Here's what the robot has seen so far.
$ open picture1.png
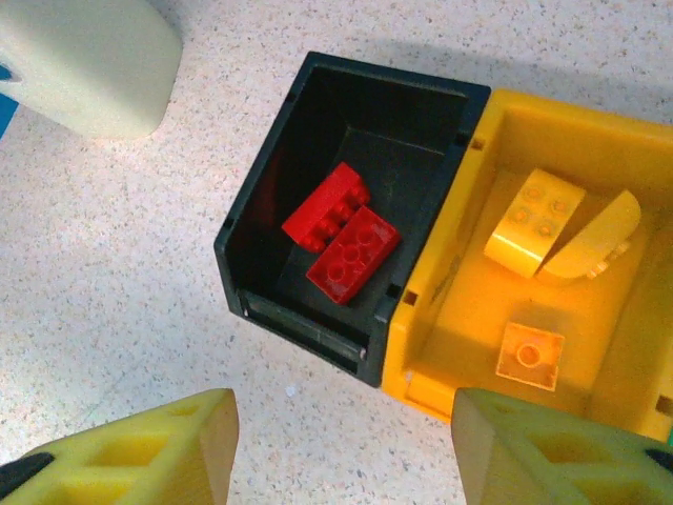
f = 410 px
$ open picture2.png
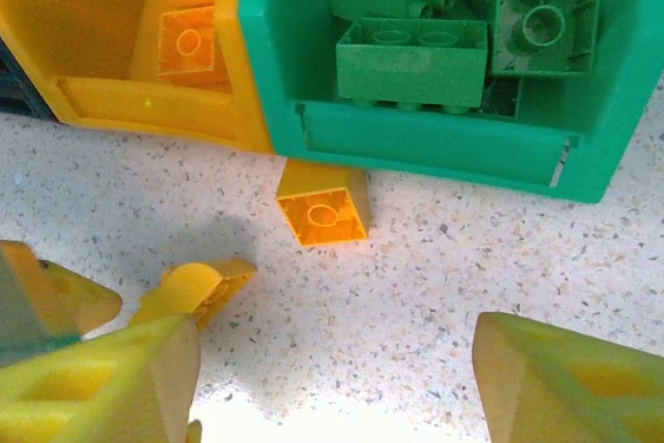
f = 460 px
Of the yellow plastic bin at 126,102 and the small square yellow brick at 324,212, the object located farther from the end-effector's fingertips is the yellow plastic bin.
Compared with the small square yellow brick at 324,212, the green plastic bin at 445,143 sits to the right in the photo.
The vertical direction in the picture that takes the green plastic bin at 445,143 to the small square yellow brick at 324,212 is down.
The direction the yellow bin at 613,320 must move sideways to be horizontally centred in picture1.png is left.
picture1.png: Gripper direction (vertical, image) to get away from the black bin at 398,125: down.
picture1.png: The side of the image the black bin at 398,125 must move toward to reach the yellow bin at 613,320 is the right.
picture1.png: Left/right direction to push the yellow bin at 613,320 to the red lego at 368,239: left.
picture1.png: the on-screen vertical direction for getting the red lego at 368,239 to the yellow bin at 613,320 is down
